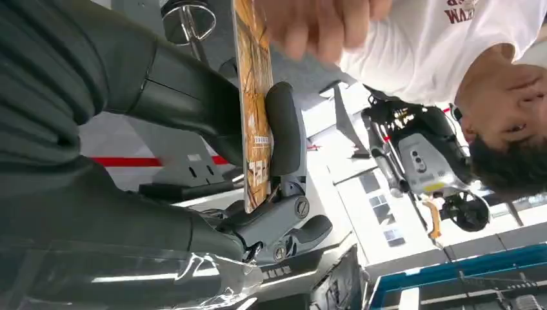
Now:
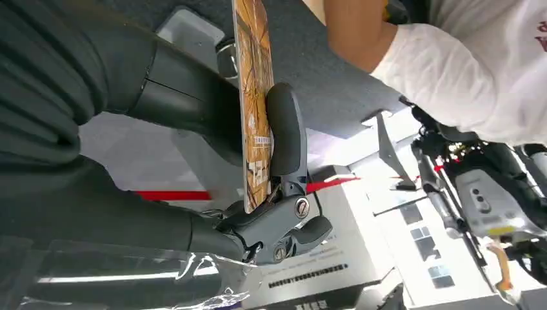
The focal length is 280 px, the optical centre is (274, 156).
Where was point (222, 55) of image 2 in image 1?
[169, 19]
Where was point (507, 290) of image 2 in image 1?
[436, 238]
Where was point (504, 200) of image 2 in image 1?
[437, 160]
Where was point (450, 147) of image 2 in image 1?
[395, 114]
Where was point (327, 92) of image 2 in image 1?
[283, 62]
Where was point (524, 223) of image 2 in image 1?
[452, 180]
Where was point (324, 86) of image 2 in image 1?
[280, 55]
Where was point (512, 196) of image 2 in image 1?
[443, 156]
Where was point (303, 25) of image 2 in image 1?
out of view
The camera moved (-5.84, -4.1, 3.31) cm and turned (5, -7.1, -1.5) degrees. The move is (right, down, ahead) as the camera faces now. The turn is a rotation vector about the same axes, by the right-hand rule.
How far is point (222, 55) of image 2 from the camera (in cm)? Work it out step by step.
Match in image 1: (169, 19)
Lens distortion: small
With the camera's turn undone = (169, 19) rotated by (-5, 7.1, 1.5) degrees = (213, 50)
Shift in x = 213 - 222 = -9 px, too small to triangulate
Depth ≈ 160.3 cm
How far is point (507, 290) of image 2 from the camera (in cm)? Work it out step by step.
Match in image 1: (436, 238)
Lens distortion: small
With the camera's turn undone = (436, 238) rotated by (-5, 7.1, 1.5) degrees = (490, 279)
Shift in x = 490 - 507 = -17 px
Pixels from centre = 490 - 274 = 216 px
Depth = (focal length * move right - pixels from centre * move ahead) / shift = (280 * (-5.84) - 216 * 3.31) / (-17) = (-1635.2 - 714.96) / (-17) = -2350.16 / (-17) = 138.2 cm
